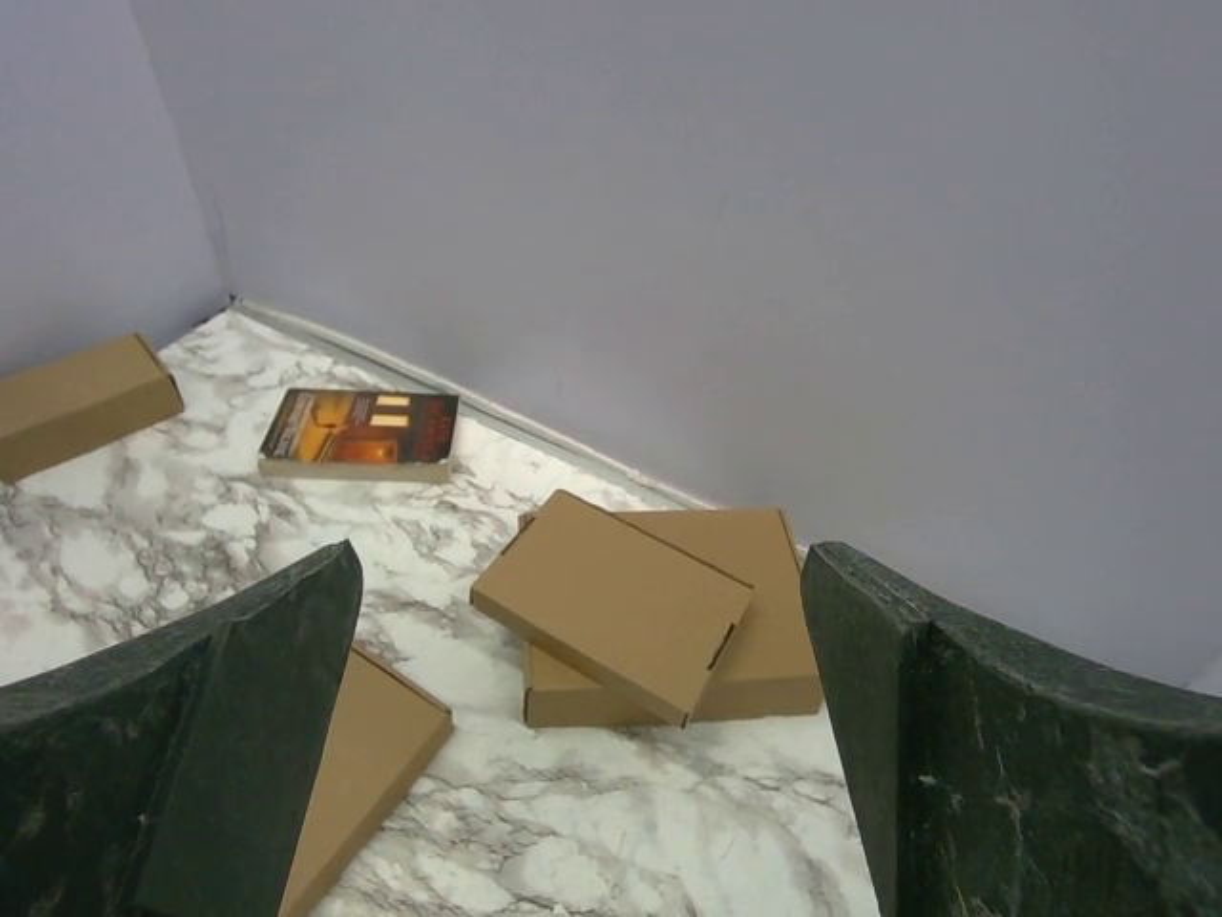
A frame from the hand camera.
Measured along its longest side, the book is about 19.6 cm.
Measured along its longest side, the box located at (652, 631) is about 19.7 cm.
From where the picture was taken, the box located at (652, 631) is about 60.2 cm away.
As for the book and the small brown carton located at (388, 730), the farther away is the book.
